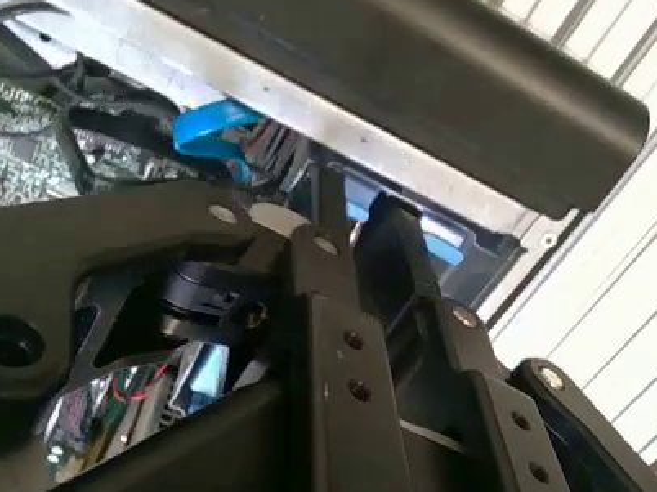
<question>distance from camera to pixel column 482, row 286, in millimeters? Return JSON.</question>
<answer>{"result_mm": 208}</answer>
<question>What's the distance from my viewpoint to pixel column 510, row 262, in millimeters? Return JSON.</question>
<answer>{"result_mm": 198}</answer>
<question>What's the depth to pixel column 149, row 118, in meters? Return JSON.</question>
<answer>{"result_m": 0.327}</answer>
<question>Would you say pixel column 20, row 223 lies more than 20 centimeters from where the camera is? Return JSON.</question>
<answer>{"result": false}</answer>
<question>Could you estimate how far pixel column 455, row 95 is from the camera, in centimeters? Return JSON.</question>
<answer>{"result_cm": 16.4}</answer>
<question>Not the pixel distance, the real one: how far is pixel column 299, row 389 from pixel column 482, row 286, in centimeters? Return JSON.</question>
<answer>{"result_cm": 13.3}</answer>
